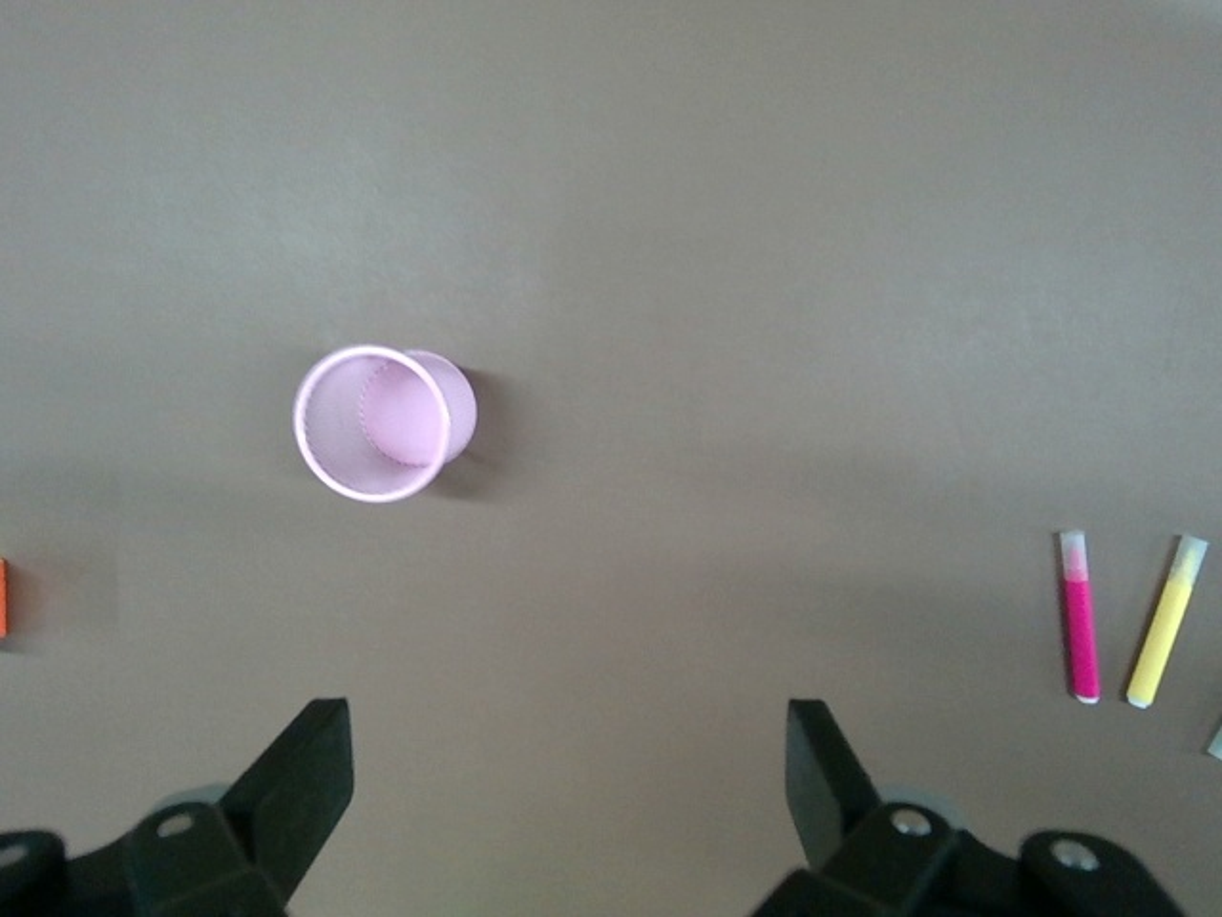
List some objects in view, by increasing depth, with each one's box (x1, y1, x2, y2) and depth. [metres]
1. pink plastic cup: [294, 346, 477, 502]; 0.516 m
2. pink marker: [1060, 531, 1100, 703]; 0.535 m
3. yellow marker: [1127, 535, 1209, 709]; 0.548 m

